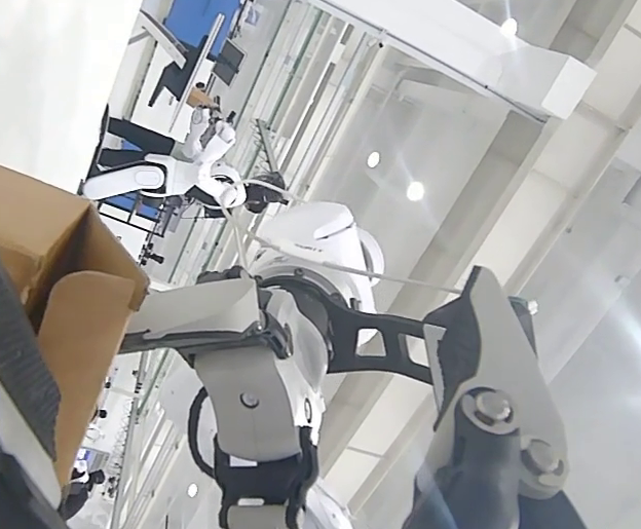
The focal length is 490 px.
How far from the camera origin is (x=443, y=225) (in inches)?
223.18

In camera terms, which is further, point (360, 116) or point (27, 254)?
point (360, 116)

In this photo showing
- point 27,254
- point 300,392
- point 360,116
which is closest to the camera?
point 27,254

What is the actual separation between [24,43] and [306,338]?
23.9 cm

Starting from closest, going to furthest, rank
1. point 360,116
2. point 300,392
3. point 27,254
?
1. point 27,254
2. point 300,392
3. point 360,116

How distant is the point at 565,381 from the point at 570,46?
3.059m

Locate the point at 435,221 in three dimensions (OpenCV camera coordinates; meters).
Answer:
(1.253, -0.485, 5.731)

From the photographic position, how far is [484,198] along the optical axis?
533.1 centimetres

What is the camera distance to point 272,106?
629.2cm

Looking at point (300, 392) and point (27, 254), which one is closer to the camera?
point (27, 254)

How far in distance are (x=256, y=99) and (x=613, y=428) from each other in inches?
200.24

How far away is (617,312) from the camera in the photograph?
4.660 m

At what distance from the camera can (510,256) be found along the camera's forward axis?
5.097 metres

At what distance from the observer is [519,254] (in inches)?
200.98

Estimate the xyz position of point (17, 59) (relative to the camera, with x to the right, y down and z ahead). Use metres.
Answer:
(-0.179, -0.124, 0.262)

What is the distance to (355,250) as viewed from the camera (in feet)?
1.157

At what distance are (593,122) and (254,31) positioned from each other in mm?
3770

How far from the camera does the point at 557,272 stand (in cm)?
505.1

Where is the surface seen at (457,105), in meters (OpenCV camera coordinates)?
(1.483, -1.750, 5.632)

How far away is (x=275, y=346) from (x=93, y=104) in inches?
20.76

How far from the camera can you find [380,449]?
590.3cm

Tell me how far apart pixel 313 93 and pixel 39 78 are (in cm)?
622.0
